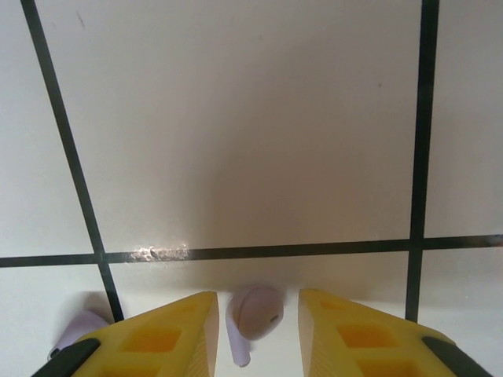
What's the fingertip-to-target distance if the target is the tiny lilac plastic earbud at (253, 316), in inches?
0.2
